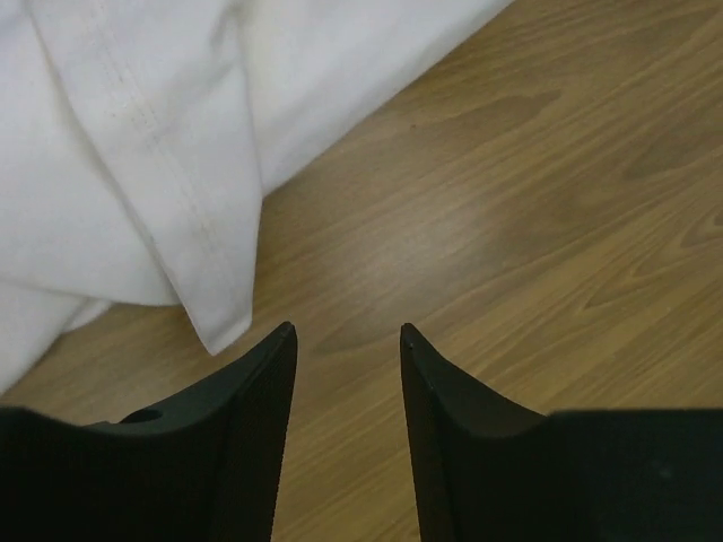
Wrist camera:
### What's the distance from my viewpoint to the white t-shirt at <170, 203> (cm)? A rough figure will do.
18

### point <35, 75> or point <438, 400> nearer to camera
point <438, 400>

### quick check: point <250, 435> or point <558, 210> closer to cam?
point <250, 435>

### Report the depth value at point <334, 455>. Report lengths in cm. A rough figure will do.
24

